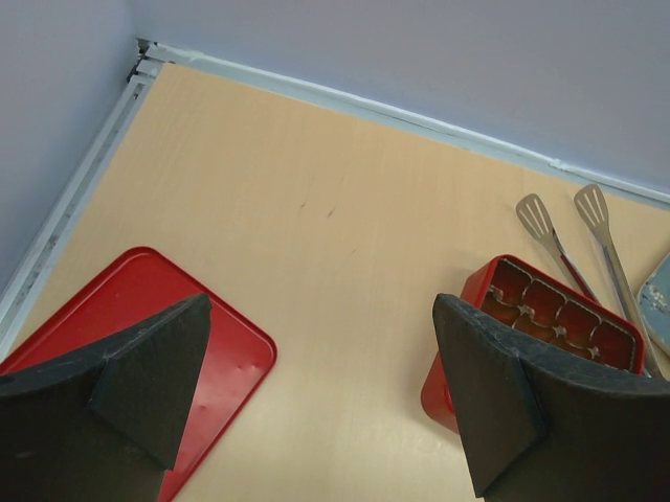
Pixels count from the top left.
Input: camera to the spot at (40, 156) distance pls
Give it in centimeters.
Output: 41.6
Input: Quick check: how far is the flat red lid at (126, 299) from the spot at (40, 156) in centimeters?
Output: 17.7
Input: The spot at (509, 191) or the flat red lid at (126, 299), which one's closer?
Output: flat red lid at (126, 299)
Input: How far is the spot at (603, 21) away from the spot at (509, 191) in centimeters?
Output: 21.0
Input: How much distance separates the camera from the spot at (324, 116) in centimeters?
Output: 54.3
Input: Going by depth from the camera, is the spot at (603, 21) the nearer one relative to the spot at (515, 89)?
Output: yes
